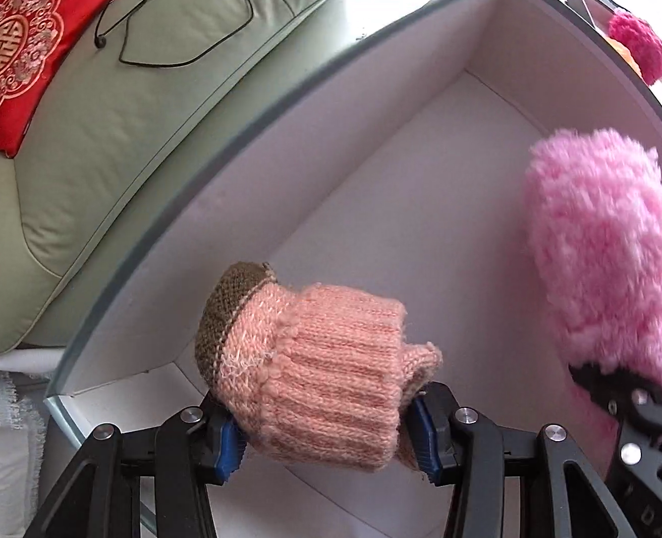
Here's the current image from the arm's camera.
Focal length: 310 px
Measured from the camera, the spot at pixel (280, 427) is seven centimetres away.
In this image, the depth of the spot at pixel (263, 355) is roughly eight centimetres.
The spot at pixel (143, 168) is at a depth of thirty-six centimetres.
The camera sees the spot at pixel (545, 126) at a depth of sixteen centimetres.
